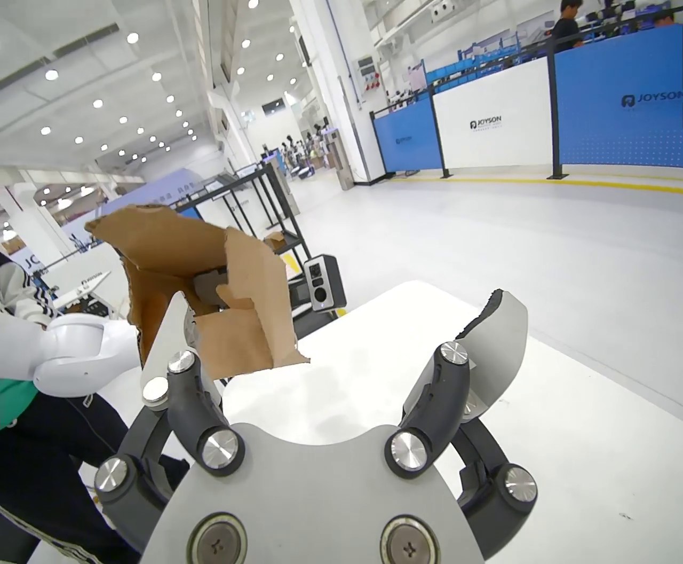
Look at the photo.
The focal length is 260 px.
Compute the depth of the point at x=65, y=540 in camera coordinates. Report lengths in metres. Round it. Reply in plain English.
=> The point at x=65, y=540 sits 0.61 metres from the camera.
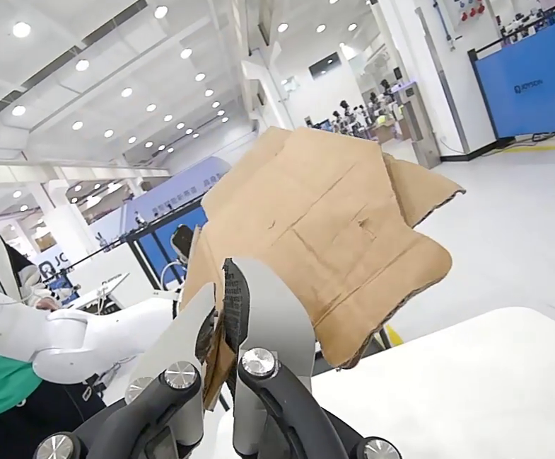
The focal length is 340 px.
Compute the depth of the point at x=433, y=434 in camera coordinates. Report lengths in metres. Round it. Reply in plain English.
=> The point at x=433, y=434 sits 0.43 metres from the camera.
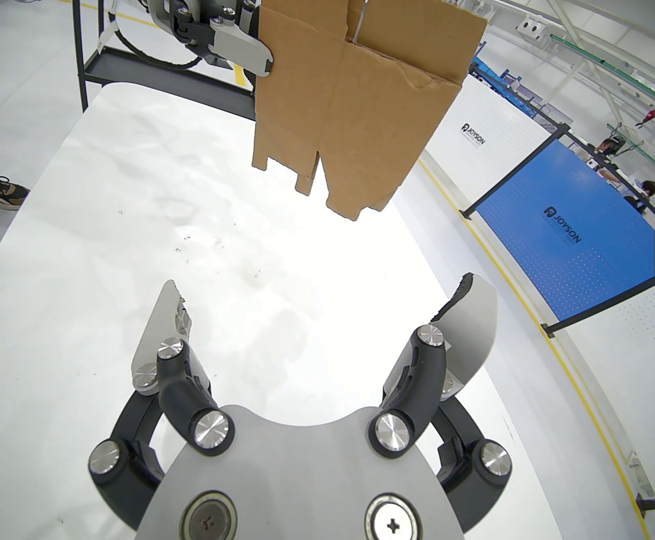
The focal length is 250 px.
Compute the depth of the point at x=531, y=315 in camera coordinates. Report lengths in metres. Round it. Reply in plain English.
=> The point at x=531, y=315 sits 2.03 metres from the camera.
